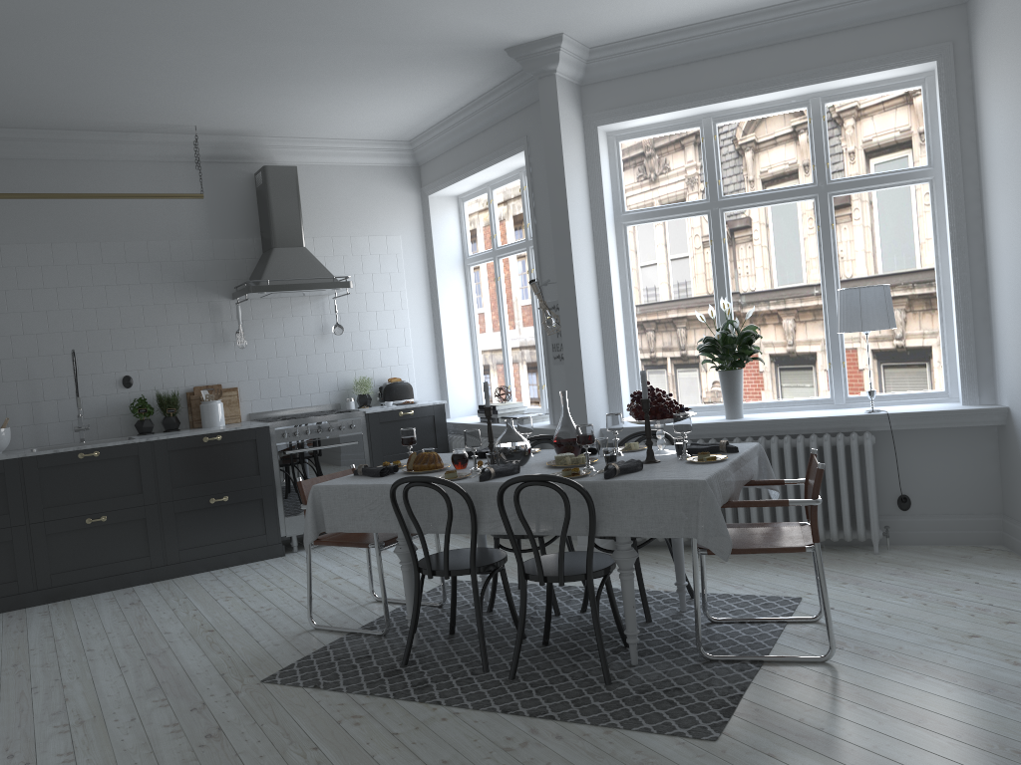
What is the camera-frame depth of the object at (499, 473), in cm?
412.5
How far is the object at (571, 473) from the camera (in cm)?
394.1
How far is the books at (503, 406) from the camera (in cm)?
730.6
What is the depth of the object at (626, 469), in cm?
386.1
